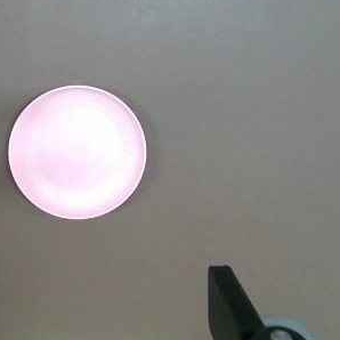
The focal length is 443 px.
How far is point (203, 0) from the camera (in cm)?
62.6
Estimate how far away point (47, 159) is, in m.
0.645
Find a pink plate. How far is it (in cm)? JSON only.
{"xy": [77, 153], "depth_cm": 64.6}
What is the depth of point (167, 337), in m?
0.707
